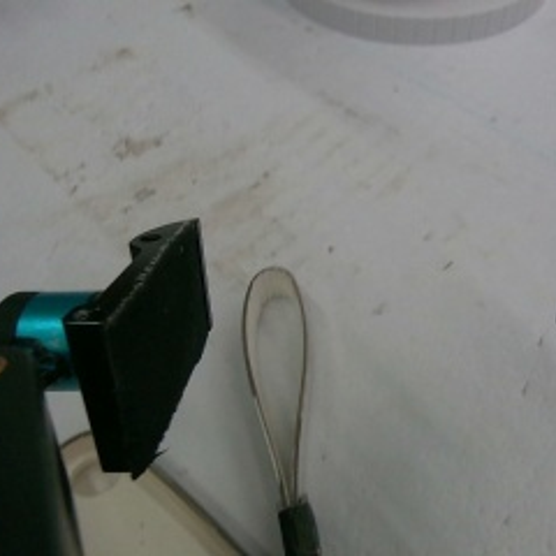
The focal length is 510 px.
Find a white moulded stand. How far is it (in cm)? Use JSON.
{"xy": [388, 24], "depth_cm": 26.2}
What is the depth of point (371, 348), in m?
0.169
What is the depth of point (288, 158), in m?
0.219
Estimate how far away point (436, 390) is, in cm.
16.0
